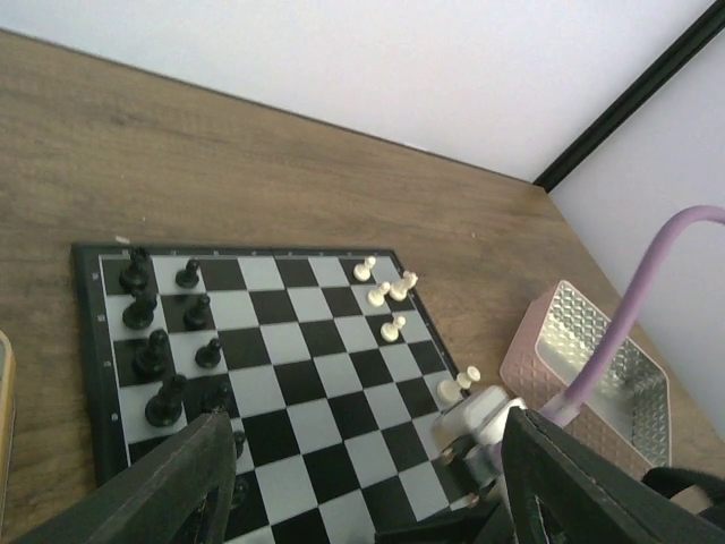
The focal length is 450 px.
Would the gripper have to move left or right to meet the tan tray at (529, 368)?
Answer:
From what I can see, right.
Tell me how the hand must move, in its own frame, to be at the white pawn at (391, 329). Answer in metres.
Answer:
Shift 0.020m right, 0.128m down and 0.251m forward.
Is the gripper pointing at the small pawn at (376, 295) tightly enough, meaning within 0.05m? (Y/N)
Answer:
N.
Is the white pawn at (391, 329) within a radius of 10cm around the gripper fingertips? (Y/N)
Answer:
N.
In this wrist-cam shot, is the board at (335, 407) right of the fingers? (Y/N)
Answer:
N.
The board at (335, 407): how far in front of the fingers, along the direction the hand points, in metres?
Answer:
0.173m more.
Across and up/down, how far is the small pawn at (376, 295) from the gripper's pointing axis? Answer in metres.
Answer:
The gripper should go 0.008m right and 0.111m down.
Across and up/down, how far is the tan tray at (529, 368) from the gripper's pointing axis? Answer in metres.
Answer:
It's 0.156m right and 0.189m down in the gripper's frame.
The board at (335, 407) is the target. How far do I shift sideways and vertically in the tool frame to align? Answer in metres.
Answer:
In gripper coordinates, pointing the fingers straight at the board at (335, 407) calls for a shift of 0.023m left and 0.144m down.
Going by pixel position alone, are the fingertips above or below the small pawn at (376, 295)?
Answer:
In the picture, the fingertips are below the small pawn at (376, 295).
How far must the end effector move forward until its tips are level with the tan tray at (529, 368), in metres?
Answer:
Something like 0.278m.
